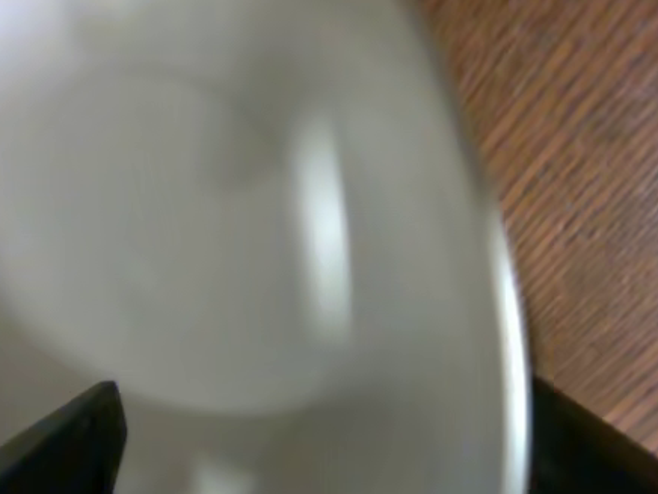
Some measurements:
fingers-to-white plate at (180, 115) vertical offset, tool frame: up: 4.6 cm
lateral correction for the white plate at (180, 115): left
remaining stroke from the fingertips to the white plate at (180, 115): 5.1 cm
